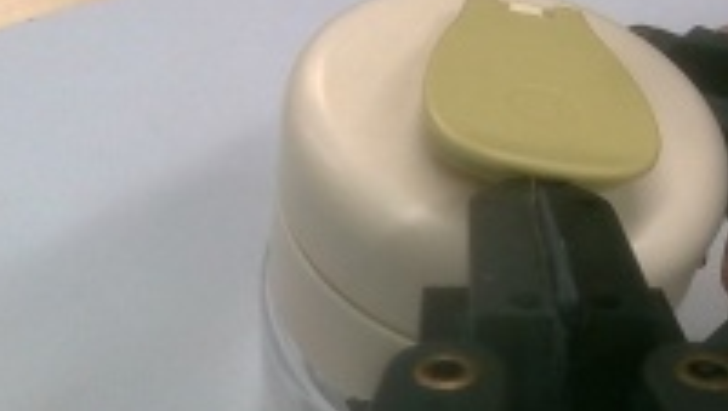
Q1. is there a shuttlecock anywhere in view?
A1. no, there's no shuttlecock in view.

Q2. Which one is farther, camera-wise: the domed lid at 380,147 or the surface at 92,198?
A2. The surface at 92,198

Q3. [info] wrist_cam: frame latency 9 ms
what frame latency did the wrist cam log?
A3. 9 ms

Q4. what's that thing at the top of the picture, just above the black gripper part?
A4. it's a yellow-green flap on top of a cream-coloured lid.

Q5. Work out how far the surface at 540,387 is from the domed lid at 380,147.
A5. ~38 mm

Q6. Which of the surface at 540,387 and the surface at 616,96 is the camera farther from?
A6. The surface at 616,96

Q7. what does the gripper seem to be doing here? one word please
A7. grasping

